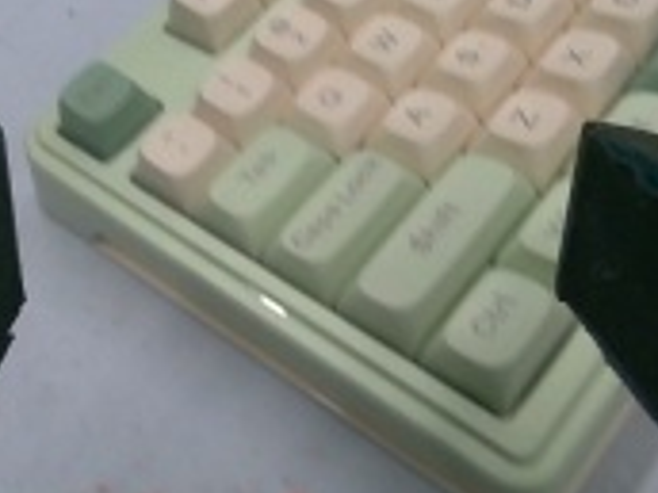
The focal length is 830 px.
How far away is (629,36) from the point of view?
17.4 cm

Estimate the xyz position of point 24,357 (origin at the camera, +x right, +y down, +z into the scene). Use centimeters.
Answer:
(-7.3, 2.7, 19.4)

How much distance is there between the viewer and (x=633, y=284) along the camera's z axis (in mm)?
99

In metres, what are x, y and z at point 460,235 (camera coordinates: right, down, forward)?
(0.023, -0.002, 0.153)

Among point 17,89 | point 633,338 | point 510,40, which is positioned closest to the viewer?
point 633,338

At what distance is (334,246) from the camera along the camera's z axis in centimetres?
15.7

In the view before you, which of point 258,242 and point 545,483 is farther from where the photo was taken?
point 258,242

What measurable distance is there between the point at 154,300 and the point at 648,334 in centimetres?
12.6

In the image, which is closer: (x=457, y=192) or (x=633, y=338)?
(x=633, y=338)

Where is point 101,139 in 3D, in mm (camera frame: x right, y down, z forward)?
(-51, -24, 182)

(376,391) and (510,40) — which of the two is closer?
(376,391)

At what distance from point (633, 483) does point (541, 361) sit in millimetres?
30

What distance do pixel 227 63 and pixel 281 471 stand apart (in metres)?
0.089

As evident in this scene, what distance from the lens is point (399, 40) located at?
18.3cm

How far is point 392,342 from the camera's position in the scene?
15.1cm

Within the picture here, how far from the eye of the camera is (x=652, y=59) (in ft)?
0.559

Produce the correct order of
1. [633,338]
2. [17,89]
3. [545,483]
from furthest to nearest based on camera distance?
[17,89]
[545,483]
[633,338]

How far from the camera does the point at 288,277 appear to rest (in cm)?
16.1

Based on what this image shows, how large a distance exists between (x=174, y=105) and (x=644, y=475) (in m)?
0.124

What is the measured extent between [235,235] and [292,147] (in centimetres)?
2.2

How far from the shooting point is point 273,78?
0.181 meters

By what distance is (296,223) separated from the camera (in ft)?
0.529

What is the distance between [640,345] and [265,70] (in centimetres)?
11.2
